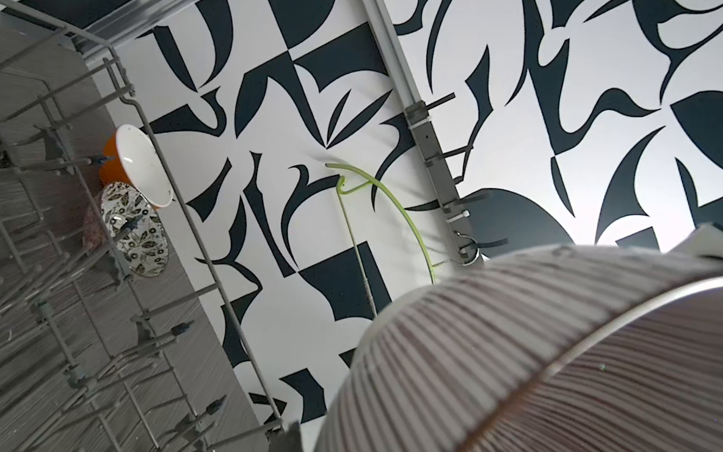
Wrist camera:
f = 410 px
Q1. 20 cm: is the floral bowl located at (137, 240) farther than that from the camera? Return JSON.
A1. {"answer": true}

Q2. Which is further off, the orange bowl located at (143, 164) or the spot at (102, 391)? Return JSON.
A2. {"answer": "orange bowl located at (143, 164)"}

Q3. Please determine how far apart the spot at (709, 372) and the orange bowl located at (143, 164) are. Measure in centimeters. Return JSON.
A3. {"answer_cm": 61.0}

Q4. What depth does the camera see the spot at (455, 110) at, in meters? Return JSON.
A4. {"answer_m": 0.704}

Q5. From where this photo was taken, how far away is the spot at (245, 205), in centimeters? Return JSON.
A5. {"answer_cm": 70.3}

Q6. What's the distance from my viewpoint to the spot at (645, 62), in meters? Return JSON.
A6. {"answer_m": 0.707}

